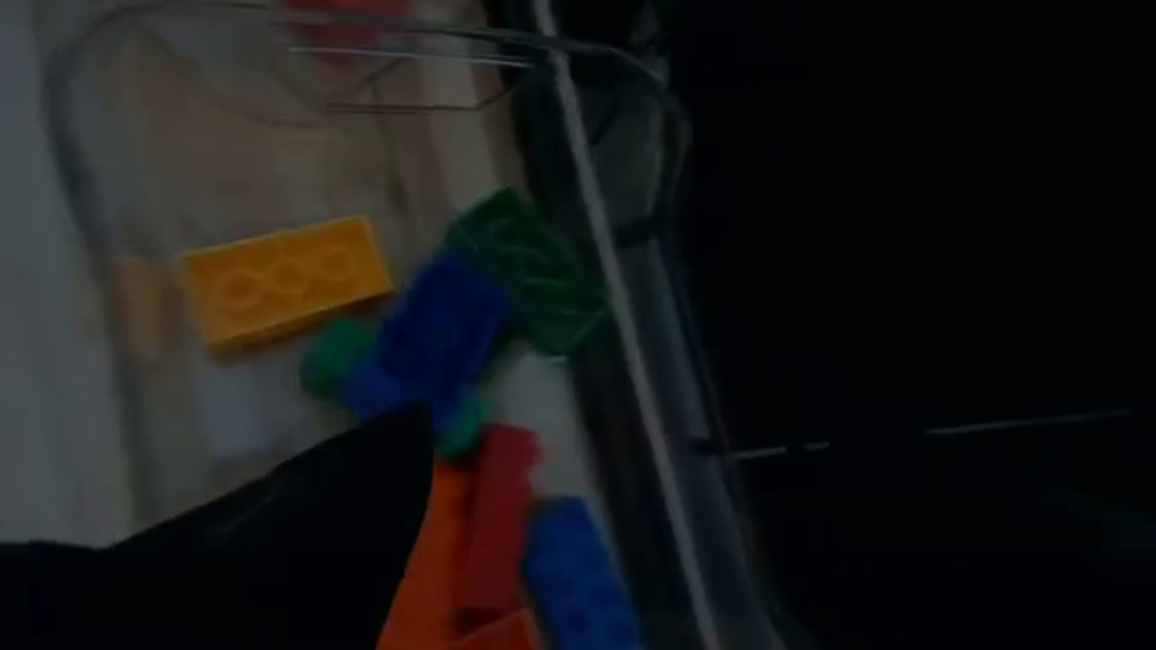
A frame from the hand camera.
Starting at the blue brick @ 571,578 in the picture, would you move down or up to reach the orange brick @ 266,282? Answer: up
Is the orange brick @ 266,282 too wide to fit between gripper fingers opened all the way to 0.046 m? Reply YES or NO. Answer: NO
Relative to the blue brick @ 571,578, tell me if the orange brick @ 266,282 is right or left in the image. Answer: left
